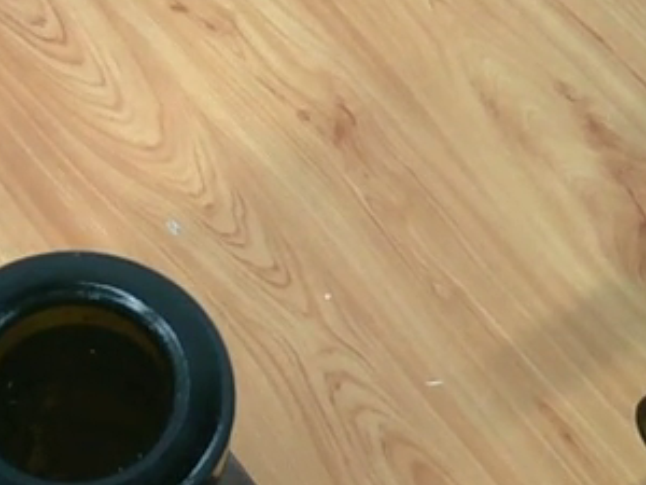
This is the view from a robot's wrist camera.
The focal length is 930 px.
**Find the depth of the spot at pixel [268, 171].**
48.5 centimetres

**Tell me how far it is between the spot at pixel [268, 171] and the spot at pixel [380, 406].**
13.3 centimetres

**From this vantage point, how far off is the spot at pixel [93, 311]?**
8.4 centimetres

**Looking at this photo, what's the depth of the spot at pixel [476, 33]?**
54.1 centimetres

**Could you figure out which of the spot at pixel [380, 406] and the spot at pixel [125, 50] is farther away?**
The spot at pixel [125, 50]

